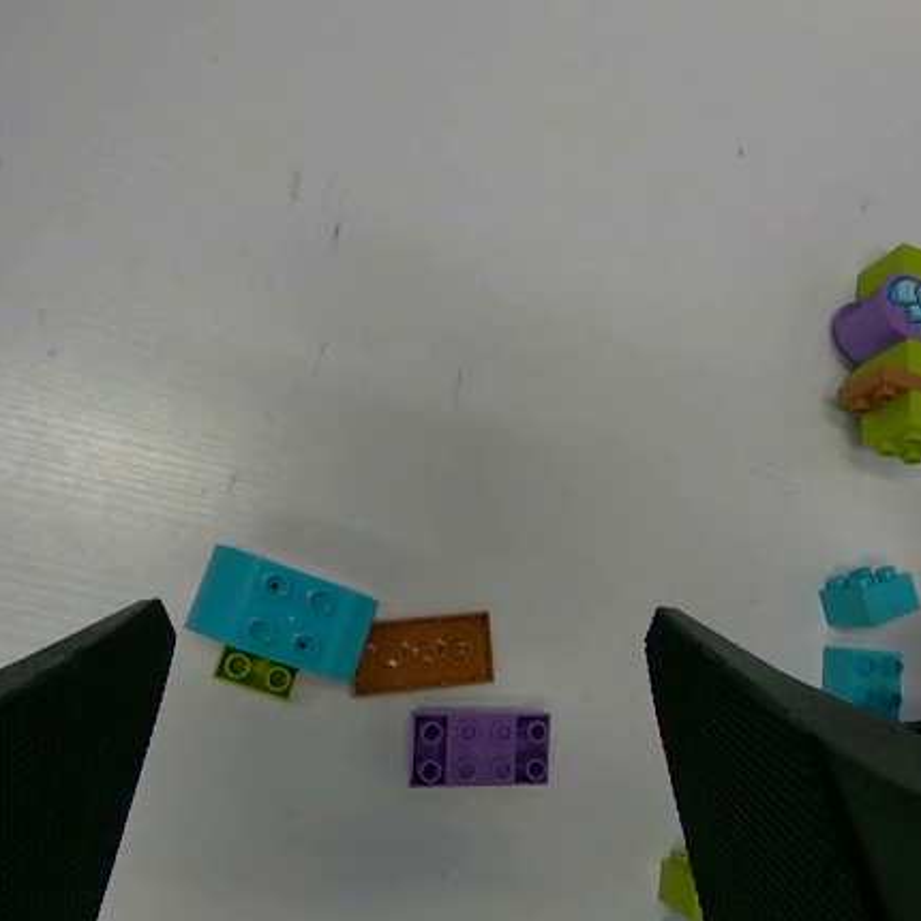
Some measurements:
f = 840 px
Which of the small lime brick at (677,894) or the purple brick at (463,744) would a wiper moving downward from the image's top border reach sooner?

the purple brick

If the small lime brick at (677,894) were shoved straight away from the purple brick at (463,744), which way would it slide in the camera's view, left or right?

right

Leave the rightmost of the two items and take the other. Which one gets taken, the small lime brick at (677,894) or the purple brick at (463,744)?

the purple brick

